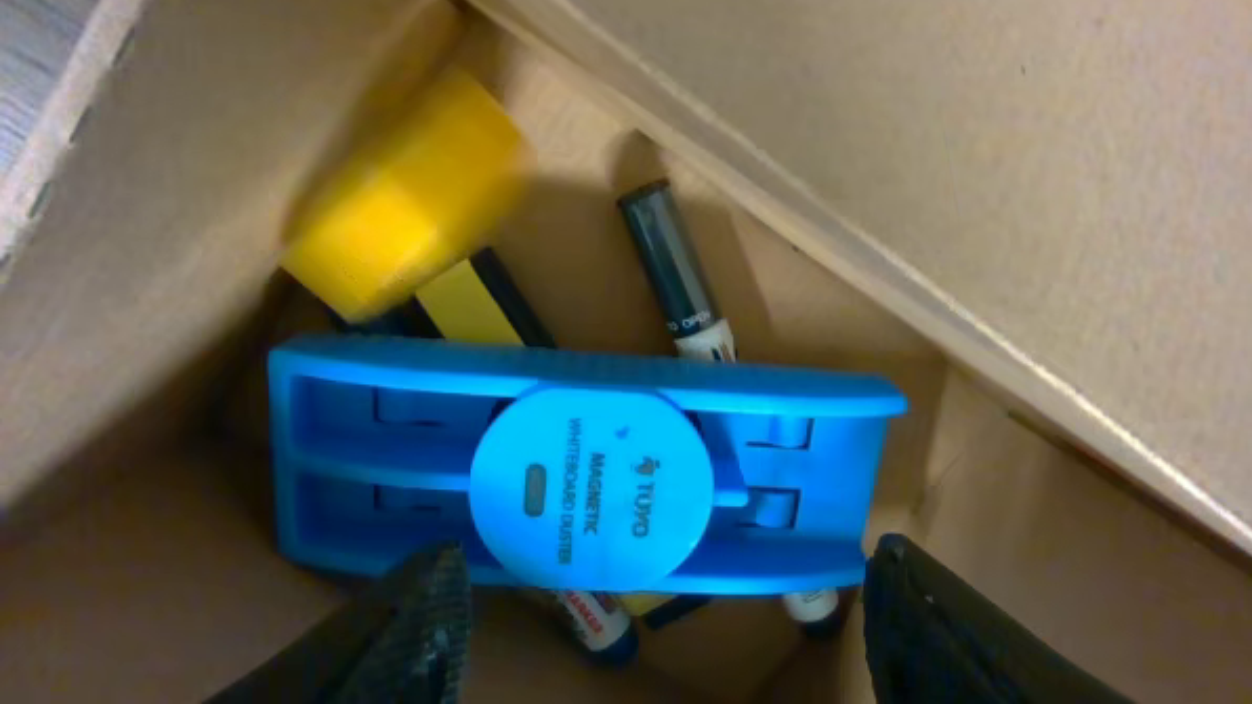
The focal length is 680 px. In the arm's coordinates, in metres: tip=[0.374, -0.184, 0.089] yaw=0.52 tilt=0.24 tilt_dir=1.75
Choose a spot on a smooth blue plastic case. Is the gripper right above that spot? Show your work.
Smooth blue plastic case: pixel (618, 473)
Going straight down, the gripper lands at: (649, 427)
Offset right in the image ≈ -0.006 m
Offset up in the image ≈ -0.011 m
Image right, in the arm's axes = (cos(yaw), sin(yaw)) = (cos(0.52), sin(0.52)) = (0.868, 0.497)
Image up, in the arm's axes = (-sin(yaw), cos(yaw)) = (-0.497, 0.868)
Move = offset right × image right + offset up × image up = -0.006 × (0.868, 0.497) + (-0.011) × (-0.497, 0.868) = (0.000, -0.013) m
New position = tip + move = (0.374, -0.184) + (0.000, -0.013) = (0.374, -0.197) m
Length of the move = √(0.000² + (-0.013)²) = 0.013 m
Lined up (within 0.02 m)? 0.013 < 0.02, so yes
